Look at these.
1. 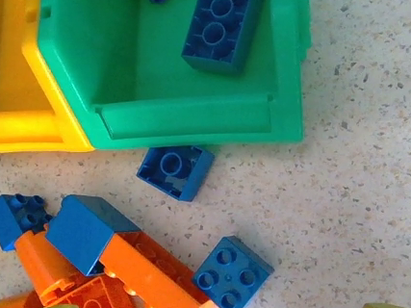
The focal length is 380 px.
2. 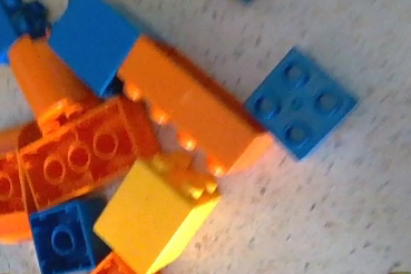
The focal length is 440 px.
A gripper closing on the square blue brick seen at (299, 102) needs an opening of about 3.1 cm.
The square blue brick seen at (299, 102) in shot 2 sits 16.2 cm from the camera.
